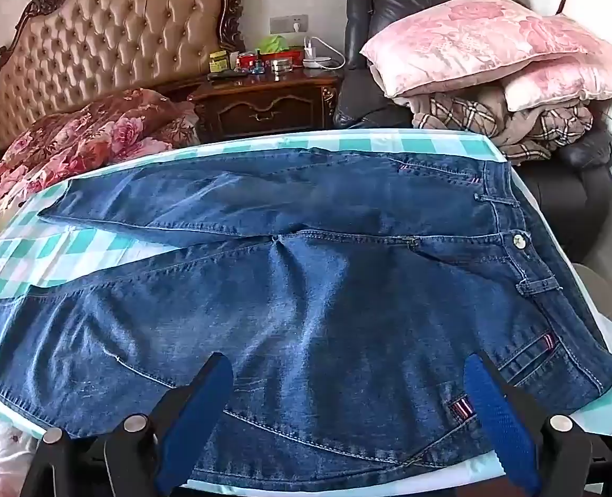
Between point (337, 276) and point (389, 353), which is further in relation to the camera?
point (337, 276)

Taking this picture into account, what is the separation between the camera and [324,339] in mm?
264

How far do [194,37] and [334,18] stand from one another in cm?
65.1

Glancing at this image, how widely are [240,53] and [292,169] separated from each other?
1173mm

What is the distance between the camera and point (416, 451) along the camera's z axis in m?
0.19

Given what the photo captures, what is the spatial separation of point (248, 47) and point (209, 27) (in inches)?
8.84

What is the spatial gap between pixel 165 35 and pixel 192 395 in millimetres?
1703

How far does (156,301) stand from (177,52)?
1.47 meters

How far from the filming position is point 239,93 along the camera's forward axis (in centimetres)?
110.1

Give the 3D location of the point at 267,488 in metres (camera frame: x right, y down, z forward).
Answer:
(-0.034, 0.172, 0.189)

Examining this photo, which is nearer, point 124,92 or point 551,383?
point 551,383

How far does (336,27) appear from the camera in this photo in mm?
1273

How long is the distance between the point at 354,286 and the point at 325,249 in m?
0.05

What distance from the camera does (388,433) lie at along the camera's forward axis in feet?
0.66

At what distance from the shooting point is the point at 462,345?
0.789 ft

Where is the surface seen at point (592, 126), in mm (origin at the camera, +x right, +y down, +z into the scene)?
(832, -395, 640)

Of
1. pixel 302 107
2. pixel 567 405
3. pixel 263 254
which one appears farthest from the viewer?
pixel 302 107

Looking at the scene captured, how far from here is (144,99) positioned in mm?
1207

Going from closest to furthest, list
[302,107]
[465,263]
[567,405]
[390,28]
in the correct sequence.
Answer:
[567,405] < [465,263] < [390,28] < [302,107]

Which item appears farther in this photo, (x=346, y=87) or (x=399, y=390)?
(x=346, y=87)

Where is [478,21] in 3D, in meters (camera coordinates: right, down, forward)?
(0.408, -0.595, 0.593)

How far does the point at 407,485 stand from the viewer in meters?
0.18

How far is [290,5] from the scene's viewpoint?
1.21 m
